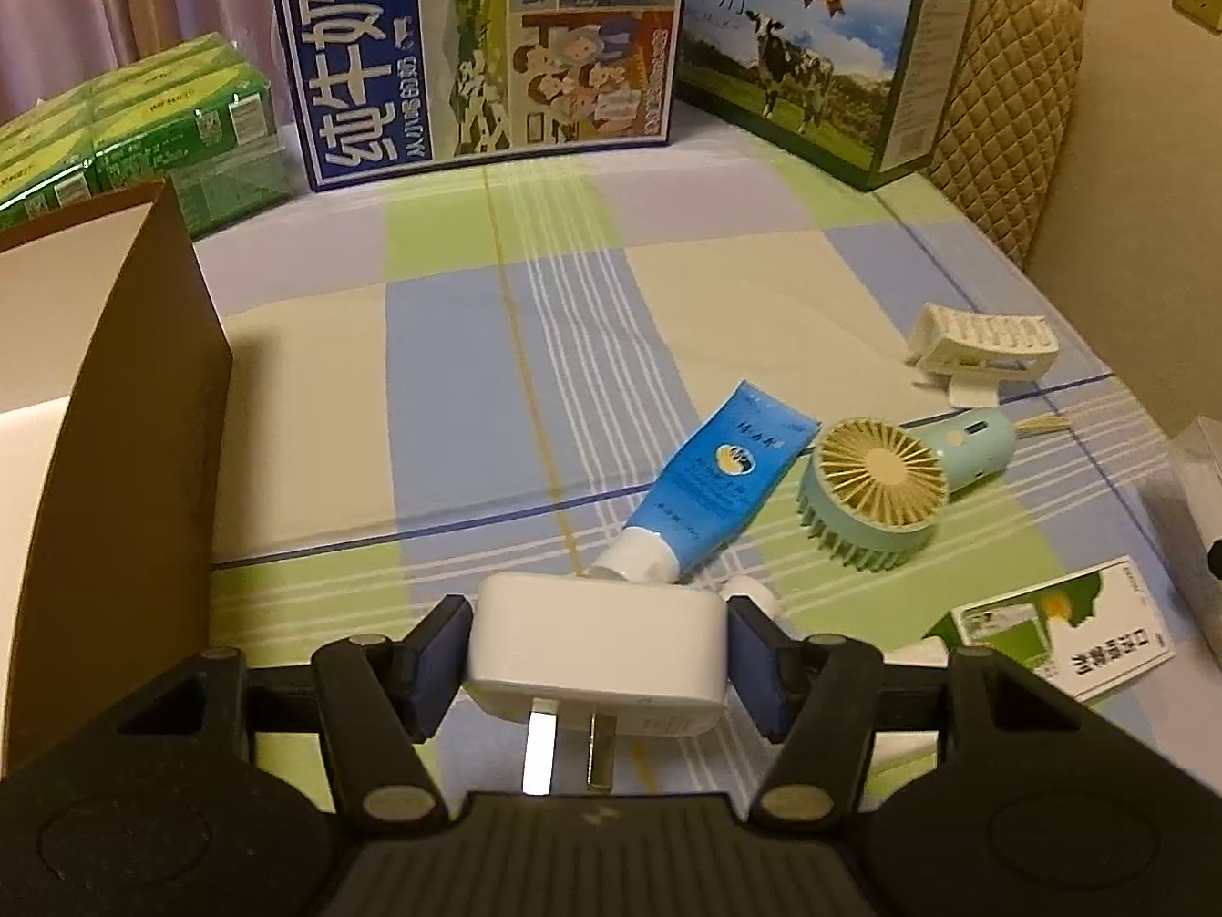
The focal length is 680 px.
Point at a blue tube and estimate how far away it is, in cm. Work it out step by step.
Location: (713, 494)
Endpoints: (664, 469), (743, 528)
Apparent span = √((743 - 664)² + (528 - 469)²) = 99 px
True span ≈ 4.1 cm
Depth = focal length · true span / apparent span = 680 · 4.1 / 99 = 28.2 cm
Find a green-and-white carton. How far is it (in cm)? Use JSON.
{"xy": [1063, 631], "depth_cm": 21.9}
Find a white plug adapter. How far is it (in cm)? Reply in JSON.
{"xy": [596, 654], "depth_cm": 12.6}
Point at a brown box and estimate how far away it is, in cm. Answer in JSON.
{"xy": [97, 448], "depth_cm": 16.8}
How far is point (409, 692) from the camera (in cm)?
10.1
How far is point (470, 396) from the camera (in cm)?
32.6
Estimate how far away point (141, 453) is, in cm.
20.2
